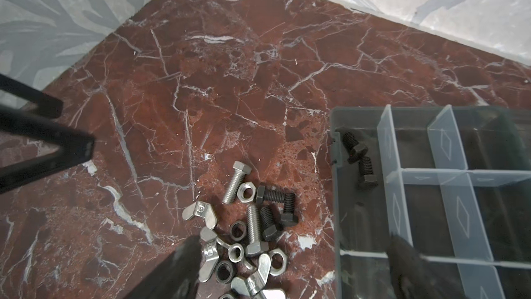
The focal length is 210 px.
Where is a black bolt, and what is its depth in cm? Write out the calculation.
Location: (273, 196)
Opposite edges: (256, 194), (284, 194)
Apparent span = 284 - 256 = 28 px
Actual span ≈ 3.4 cm
Distance from the camera = focal length · actual span / apparent span = 210 · 3.4 / 28 = 25.5 cm
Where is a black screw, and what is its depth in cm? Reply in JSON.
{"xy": [356, 149], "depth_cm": 26.1}
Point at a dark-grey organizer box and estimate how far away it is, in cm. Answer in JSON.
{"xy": [523, 237], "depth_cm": 21.5}
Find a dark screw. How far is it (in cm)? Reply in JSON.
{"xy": [290, 220], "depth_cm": 23.8}
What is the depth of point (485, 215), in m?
0.237
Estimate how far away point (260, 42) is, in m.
0.394
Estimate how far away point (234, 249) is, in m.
0.239
